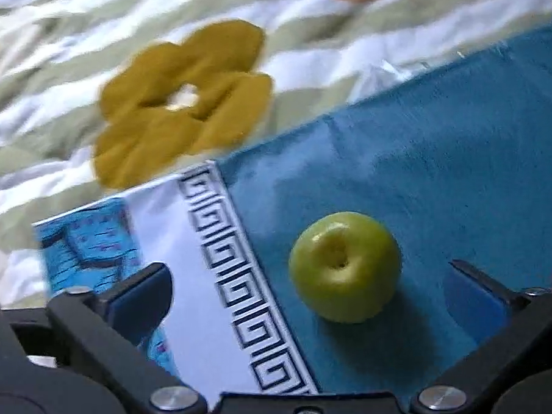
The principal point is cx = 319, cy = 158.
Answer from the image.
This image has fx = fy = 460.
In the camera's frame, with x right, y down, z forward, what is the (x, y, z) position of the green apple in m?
[0.017, 0.046, 0.198]
